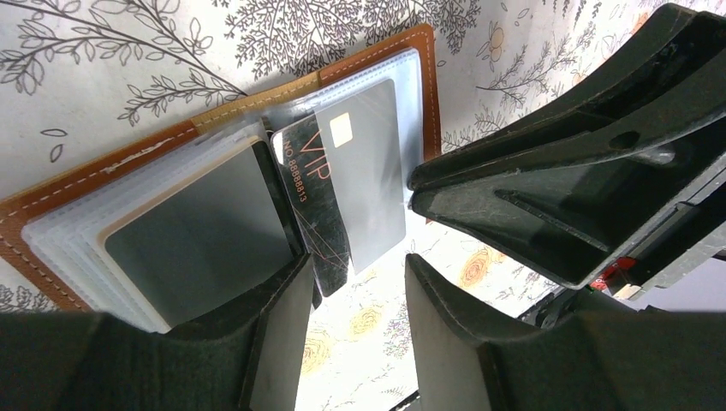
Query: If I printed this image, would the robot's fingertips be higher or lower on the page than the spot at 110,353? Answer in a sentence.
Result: In the image, the robot's fingertips appear higher than the spot at 110,353.
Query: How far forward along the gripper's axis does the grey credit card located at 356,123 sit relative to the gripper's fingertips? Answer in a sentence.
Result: Ignoring sideways offset, the grey credit card located at 356,123 is ahead of the fingertips along the gripper's axis by 32 mm.
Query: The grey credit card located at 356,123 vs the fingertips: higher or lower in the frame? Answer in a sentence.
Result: The grey credit card located at 356,123 is higher in the frame.
